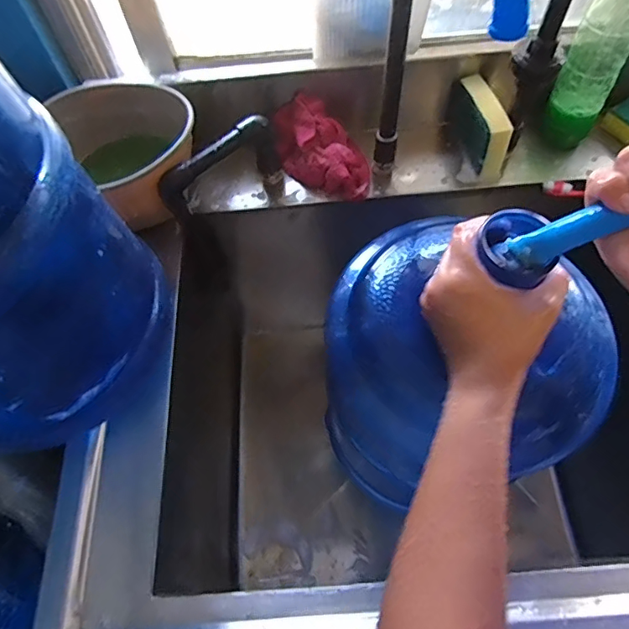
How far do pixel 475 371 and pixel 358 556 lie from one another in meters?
0.53

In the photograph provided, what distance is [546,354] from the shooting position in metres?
0.42

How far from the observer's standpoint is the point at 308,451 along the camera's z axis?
812 mm

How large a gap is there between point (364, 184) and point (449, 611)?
46.6cm

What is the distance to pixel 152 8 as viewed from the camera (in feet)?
2.10

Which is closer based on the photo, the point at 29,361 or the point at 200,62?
the point at 29,361

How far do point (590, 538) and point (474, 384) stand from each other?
1.843 feet

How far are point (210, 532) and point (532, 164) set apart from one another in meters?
0.68

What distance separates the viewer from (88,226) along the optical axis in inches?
15.34

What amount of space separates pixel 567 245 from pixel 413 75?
433 millimetres

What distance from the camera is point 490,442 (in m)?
0.32

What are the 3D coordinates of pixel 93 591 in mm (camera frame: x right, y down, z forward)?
(-195, 245, 435)

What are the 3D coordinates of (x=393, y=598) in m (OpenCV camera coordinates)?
(0.049, 0.175, 0.303)

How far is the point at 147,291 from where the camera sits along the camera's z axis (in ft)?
1.56

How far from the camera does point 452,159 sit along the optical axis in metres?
0.63

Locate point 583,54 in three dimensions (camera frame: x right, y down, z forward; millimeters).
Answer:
(294, -285, 535)

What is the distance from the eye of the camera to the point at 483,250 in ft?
1.07

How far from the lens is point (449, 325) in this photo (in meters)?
0.35

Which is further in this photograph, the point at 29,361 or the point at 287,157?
the point at 287,157

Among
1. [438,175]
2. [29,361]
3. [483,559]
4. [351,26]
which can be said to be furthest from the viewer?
[438,175]

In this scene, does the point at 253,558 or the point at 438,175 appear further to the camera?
the point at 253,558

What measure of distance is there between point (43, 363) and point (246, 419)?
0.45 m

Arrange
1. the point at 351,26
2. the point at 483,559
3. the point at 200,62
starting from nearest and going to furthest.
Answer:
1. the point at 483,559
2. the point at 351,26
3. the point at 200,62
